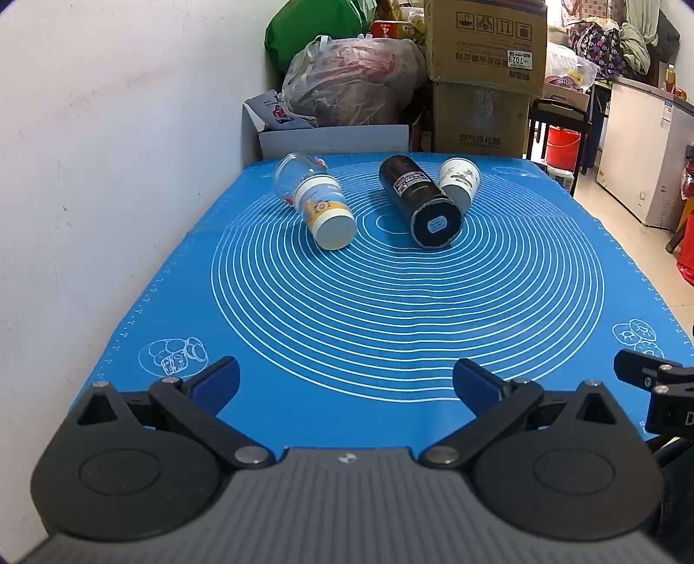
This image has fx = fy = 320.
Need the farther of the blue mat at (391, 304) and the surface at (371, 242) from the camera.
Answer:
The surface at (371, 242)
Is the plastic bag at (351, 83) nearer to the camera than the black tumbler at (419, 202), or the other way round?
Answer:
The black tumbler
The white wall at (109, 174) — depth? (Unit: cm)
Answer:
30.6 cm
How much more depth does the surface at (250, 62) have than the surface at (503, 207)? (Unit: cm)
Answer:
20.1 cm
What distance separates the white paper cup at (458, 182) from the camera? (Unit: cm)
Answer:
42.1 cm
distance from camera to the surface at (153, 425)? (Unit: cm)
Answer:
8.0 cm
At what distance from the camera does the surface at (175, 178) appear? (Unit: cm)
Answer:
45.2 cm
